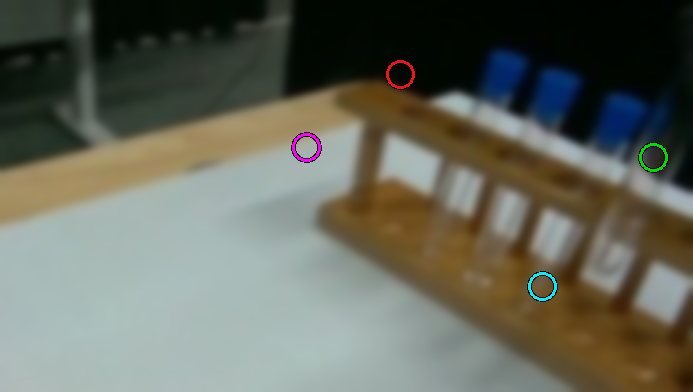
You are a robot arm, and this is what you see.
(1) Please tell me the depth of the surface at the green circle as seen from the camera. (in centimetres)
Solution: 27.9
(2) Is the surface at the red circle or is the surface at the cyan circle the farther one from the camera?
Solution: surface at the red circle
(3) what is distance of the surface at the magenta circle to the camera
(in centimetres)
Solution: 54.9
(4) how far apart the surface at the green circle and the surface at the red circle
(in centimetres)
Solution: 116.7
